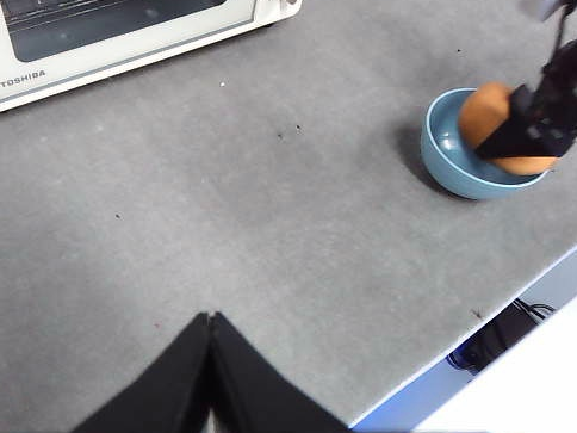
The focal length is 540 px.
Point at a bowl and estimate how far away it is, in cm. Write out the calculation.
Location: (451, 154)
Endpoints: (429, 105), (504, 195)
Size in the image = sqrt((504 - 429)**2 + (195 - 105)**2) = 117 px
Actual size ~ 10.7 cm
Distance = focal length * actual size / size in the image = 540 * 10.7 / 117 = 49.4 cm
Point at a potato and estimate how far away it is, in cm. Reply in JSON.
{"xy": [489, 116], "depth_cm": 49.3}
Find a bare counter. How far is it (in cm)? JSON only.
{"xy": [118, 209], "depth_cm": 49.7}
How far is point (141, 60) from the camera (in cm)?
55.3
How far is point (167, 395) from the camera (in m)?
0.090
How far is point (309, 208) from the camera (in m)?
0.517
